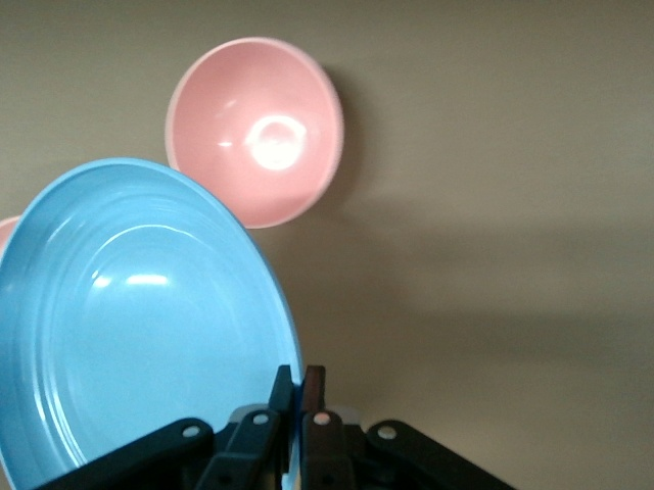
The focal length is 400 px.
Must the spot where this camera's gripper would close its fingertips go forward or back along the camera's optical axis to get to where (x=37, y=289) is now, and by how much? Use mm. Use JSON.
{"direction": "forward", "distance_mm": 20}

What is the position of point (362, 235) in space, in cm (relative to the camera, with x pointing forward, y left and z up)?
(33.3, -2.7, 0.9)

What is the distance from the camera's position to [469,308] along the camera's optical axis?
1.050 feet

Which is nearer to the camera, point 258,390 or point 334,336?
point 258,390

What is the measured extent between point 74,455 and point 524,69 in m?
0.364

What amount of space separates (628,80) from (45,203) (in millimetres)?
364

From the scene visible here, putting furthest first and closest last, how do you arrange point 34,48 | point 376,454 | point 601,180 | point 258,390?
point 34,48 → point 601,180 → point 258,390 → point 376,454

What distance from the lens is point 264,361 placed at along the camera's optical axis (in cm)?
16.0

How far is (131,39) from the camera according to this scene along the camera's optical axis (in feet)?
1.170

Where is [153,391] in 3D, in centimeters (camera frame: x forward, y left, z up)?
(17.1, 7.6, -6.3)

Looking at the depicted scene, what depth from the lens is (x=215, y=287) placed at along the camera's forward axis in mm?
167

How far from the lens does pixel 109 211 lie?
169 mm

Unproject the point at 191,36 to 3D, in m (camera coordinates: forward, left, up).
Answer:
(0.344, 0.121, 0.185)

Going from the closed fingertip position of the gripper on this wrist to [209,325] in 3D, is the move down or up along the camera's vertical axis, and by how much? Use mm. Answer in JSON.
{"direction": "up", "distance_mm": 27}

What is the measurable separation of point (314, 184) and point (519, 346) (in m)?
0.208

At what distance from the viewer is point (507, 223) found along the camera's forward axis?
0.304 m

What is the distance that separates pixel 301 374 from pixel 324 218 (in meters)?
0.205

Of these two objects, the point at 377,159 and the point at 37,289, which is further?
the point at 377,159

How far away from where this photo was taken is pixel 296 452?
0.137 metres

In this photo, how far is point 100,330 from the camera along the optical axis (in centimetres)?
17.8

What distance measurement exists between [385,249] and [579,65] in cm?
19.3

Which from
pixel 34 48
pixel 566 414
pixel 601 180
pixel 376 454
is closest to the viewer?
pixel 376 454

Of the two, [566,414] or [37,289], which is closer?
[37,289]

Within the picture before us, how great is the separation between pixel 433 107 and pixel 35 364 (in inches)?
11.92

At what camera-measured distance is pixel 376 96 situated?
0.316 metres

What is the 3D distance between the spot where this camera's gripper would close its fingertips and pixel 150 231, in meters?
0.094

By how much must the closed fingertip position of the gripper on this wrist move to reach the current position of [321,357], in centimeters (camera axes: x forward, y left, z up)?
(19.3, -0.3, -4.1)
